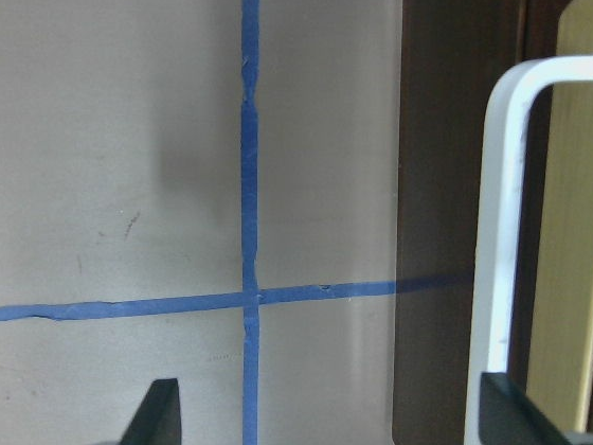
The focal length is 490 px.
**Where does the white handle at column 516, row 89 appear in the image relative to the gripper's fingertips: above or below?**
above

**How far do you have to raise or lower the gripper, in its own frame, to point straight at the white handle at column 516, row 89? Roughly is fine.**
10 cm up

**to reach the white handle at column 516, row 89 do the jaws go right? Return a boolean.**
true

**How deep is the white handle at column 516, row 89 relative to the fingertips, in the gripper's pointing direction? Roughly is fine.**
about 2 cm

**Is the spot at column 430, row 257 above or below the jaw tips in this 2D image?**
above

